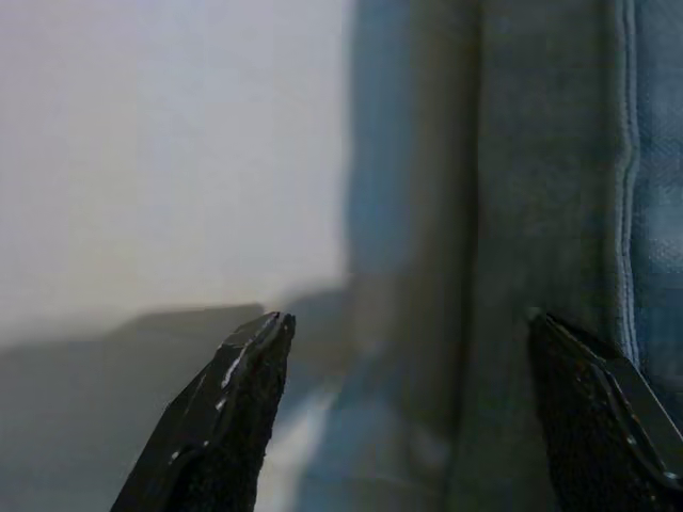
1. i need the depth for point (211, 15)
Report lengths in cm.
11.5 centimeters
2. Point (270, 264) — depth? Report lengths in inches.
4.9 inches
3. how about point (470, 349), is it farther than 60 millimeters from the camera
yes
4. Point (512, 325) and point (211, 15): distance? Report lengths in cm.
11.7 centimeters
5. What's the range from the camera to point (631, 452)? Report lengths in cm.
6.7 centimeters
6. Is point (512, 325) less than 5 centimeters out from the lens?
no
